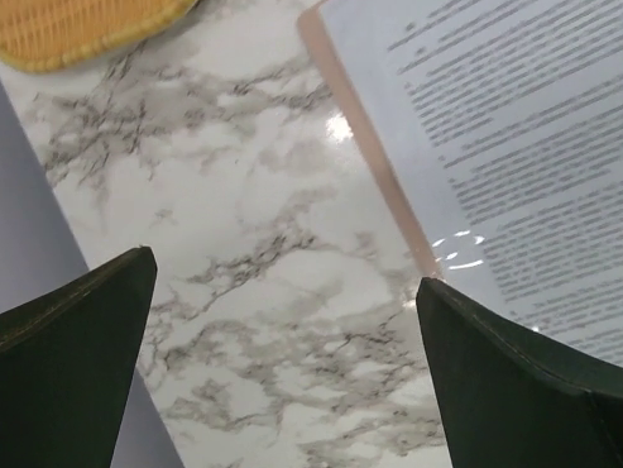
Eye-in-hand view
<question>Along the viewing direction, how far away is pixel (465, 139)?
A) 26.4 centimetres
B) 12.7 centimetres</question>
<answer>A) 26.4 centimetres</answer>
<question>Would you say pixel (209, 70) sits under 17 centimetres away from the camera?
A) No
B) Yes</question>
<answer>A) No</answer>
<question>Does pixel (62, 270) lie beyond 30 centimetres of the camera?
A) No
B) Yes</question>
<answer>B) Yes</answer>
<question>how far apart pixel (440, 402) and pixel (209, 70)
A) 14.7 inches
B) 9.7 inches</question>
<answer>B) 9.7 inches</answer>
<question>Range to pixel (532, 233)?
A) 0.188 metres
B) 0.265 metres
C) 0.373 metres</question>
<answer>B) 0.265 metres</answer>
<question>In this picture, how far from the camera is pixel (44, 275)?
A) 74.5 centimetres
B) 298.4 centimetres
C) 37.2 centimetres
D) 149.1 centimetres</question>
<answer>C) 37.2 centimetres</answer>
